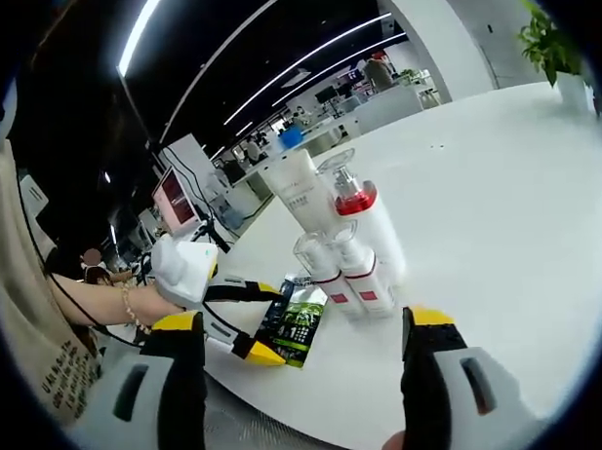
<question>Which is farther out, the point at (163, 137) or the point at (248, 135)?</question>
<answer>The point at (248, 135).</answer>
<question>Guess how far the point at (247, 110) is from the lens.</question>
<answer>4.56 m.</answer>
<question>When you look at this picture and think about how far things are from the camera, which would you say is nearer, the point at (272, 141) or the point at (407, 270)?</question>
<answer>The point at (407, 270).</answer>
